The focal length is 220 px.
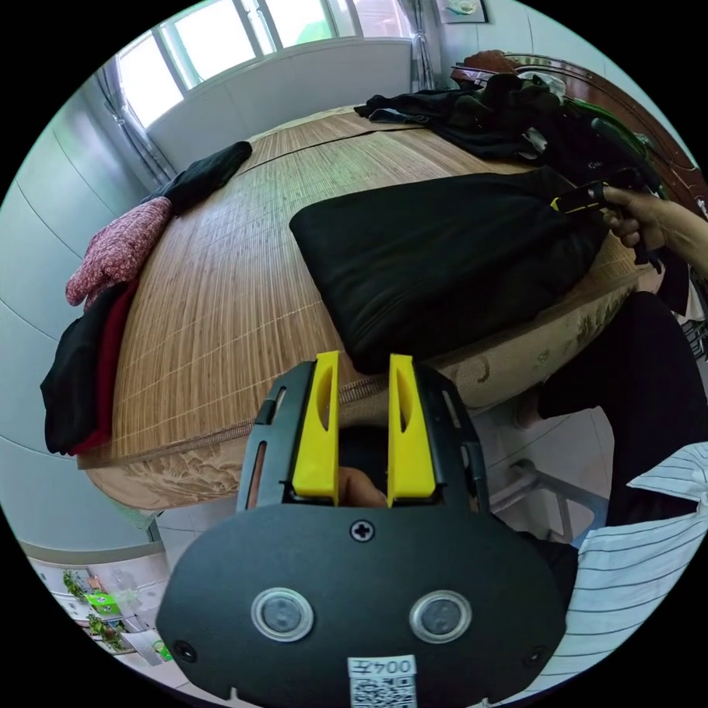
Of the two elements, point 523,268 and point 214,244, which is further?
point 214,244

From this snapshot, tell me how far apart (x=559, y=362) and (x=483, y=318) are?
0.40m

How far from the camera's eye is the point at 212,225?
0.75 metres

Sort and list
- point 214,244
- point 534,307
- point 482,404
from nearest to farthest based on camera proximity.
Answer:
point 534,307
point 482,404
point 214,244

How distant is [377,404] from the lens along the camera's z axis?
0.39 metres

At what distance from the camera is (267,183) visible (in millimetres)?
806

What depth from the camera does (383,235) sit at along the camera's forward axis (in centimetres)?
39.6

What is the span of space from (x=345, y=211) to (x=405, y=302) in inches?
11.78

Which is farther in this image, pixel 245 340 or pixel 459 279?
pixel 245 340

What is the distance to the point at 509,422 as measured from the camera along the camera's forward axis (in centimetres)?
116.2

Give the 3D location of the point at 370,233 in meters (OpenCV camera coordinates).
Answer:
(0.032, -0.243, 0.403)

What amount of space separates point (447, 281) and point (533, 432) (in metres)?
1.45

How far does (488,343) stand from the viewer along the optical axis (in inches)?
14.21

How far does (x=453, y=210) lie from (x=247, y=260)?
22.61 inches

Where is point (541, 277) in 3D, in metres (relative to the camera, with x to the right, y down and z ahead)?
(0.375, -0.158, 0.322)

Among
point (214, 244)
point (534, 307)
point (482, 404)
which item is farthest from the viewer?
point (214, 244)

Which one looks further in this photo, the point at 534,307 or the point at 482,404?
the point at 482,404

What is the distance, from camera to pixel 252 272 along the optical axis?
550 millimetres

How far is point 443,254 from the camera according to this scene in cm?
35.2

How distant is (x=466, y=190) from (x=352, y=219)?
0.33m

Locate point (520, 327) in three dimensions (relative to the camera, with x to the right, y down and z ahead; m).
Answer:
(0.327, -0.054, 0.353)

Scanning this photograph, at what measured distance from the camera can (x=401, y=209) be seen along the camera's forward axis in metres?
0.43

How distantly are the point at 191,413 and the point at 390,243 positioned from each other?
0.57 meters
